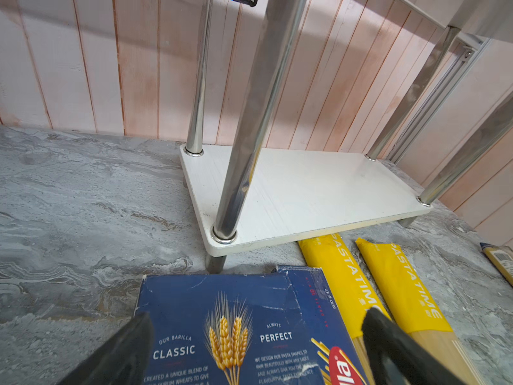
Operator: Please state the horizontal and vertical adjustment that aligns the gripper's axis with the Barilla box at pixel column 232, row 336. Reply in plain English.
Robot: To center the Barilla box at pixel column 232, row 336 on the tool axis, the gripper moves 0.8 inches left and 3.0 inches down.
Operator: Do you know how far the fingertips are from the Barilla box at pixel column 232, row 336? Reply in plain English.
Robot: The fingertips are 3.5 inches from the Barilla box at pixel column 232, row 336.
